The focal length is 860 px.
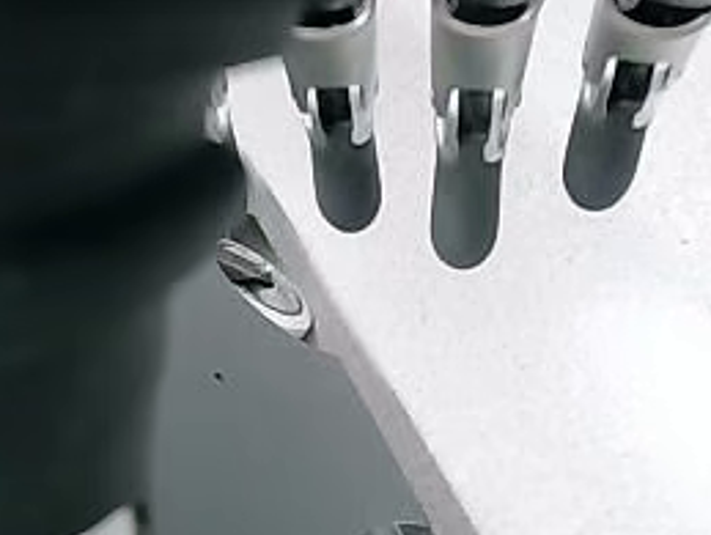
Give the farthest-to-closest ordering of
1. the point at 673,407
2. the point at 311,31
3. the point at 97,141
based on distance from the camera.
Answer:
the point at 673,407
the point at 311,31
the point at 97,141

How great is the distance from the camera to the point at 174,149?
0.202 ft

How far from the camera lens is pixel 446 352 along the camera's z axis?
846 millimetres

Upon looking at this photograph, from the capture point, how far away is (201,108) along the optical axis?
6.4cm

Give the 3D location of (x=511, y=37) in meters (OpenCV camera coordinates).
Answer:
(0.027, -0.038, 0.157)

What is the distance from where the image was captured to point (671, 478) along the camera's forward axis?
63.5 centimetres

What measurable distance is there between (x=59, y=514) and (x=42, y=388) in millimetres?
11

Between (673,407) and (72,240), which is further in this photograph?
(673,407)

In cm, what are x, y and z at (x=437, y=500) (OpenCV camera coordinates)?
(7.7, 21.4, 77.7)

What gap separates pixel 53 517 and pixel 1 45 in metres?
0.03

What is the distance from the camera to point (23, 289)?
56 millimetres

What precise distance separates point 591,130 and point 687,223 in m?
0.60

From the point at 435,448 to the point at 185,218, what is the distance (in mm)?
770

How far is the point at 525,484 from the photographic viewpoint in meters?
0.72

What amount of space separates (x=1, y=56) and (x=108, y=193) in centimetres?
1.0

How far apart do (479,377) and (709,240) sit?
229mm

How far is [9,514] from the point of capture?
0.201 ft

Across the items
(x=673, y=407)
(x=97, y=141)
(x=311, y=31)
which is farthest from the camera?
(x=673, y=407)

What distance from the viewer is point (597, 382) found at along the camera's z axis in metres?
0.71

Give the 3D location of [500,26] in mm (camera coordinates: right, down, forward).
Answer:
(24, -39, 153)

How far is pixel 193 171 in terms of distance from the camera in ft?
0.21

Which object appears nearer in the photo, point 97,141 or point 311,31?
point 97,141
